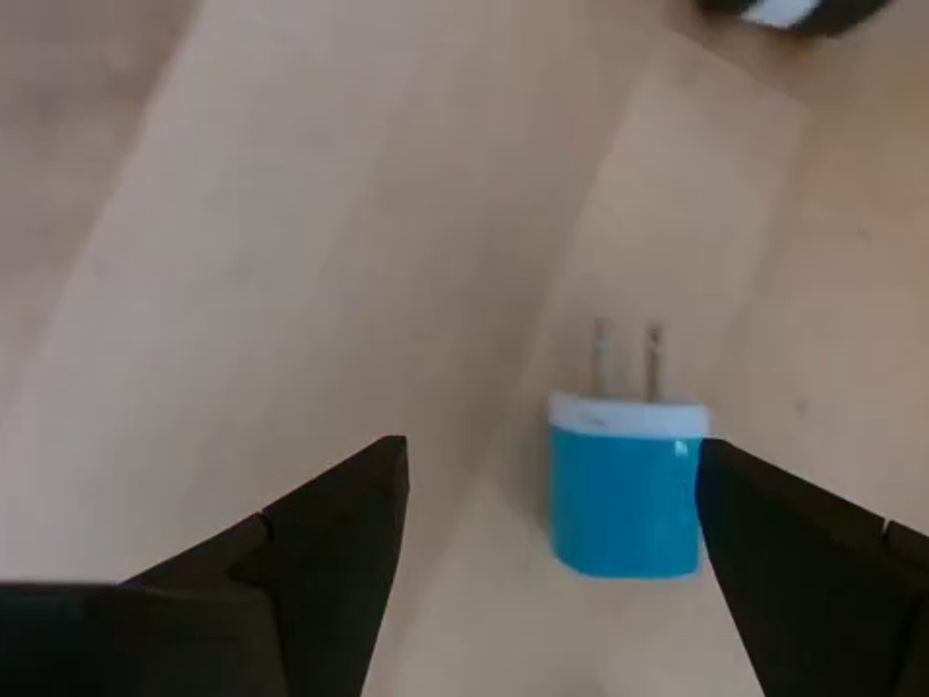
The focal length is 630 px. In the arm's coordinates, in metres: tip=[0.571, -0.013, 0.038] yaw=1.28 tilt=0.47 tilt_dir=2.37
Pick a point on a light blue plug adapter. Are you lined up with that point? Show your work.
Light blue plug adapter: pixel (628, 490)
Going straight down, the gripper lands at: (500, 447)
Gap right in the image ≈ 0.018 m
Gap up in the image ≈ -0.006 m
Image right, in the arm's axes = (cos(yaw), sin(yaw)) = (cos(1.28), sin(1.28)) = (0.287, 0.958)
Image up, in the arm's axes = (-sin(yaw), cos(yaw)) = (-0.958, 0.287)
Move = gap right · image right + gap up · image up = 0.018 · (0.287, 0.958) + (-0.006) · (-0.958, 0.287) = (0.011, 0.016) m
Target = tip + move = (0.571, -0.013) + (0.011, 0.016) = (0.582, 0.003) m
Length of the move = √(0.011² + 0.016²) = 0.019 m
Lined up (within 0.02 m)? 0.019 < 0.02, so yes
